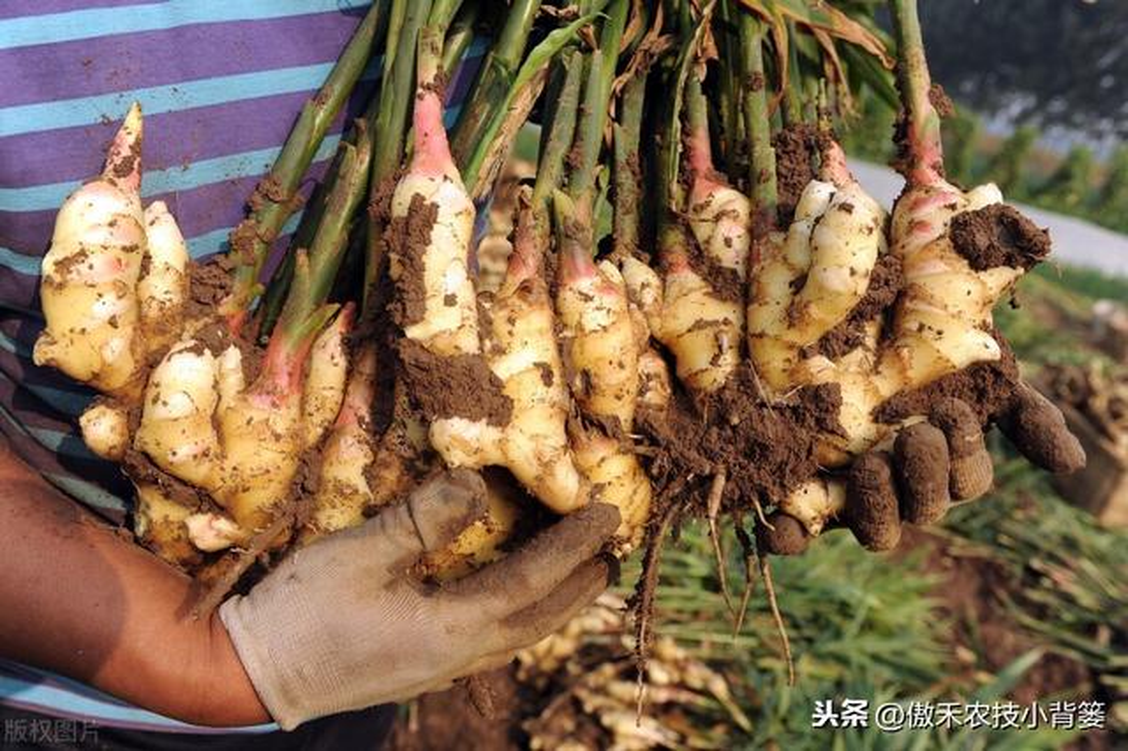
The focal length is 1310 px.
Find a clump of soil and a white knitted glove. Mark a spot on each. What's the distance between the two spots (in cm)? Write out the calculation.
Clump of soil: at (741, 439), depth ~ 62.4 cm
White knitted glove: at (404, 619), depth ~ 60.3 cm
Difference across the image ~ 17.8 cm
Depth difference = 62.4 - 60.3 = 2.1 cm
Straight-line distance = sqrt(difference across the image**2 + depth difference**2) = sqrt(17.8**2 + 2.1**2) = 17.9 cm
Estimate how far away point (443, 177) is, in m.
0.595
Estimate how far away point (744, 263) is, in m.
0.648
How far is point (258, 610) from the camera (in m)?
0.597
